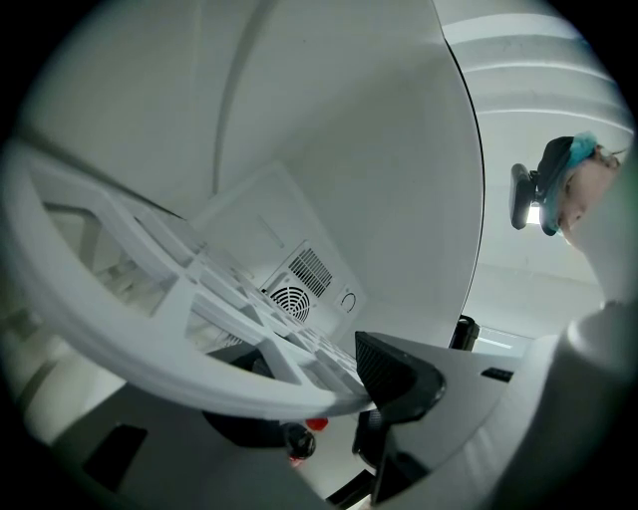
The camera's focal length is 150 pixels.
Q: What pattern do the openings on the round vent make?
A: Concentric rings of slots
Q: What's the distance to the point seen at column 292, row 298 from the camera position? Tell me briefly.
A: Roughly 26.2cm.
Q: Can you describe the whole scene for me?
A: A wide-angle view shows a white curved frame with slats next to the gripper's dark jaws, inside or beside a smooth white enclosure with vents. At the right, a person wearing a cap and a lit headlamp is partly visible against a pale background.
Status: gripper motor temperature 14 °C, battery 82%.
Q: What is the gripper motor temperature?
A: 14 °C
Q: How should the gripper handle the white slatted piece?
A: Grip it firmly by its rim and move it slowly so it doesn't bump the surrounding walls.
